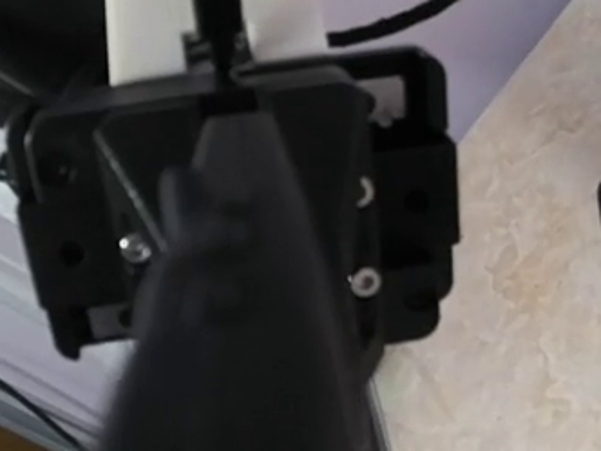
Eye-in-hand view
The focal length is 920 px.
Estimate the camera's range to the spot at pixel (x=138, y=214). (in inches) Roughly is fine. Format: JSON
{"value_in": 7}

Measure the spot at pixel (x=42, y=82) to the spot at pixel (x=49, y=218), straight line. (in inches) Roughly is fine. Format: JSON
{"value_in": 3}

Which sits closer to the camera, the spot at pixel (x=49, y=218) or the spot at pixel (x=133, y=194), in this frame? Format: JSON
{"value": "spot at pixel (x=133, y=194)"}

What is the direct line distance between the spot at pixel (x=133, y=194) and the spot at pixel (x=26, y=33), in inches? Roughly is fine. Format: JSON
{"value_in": 4}

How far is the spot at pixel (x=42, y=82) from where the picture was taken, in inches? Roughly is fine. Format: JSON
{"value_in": 10}

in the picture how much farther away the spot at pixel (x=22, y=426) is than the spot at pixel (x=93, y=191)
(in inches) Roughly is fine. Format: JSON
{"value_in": 26}

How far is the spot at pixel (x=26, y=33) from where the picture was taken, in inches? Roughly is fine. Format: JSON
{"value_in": 10}

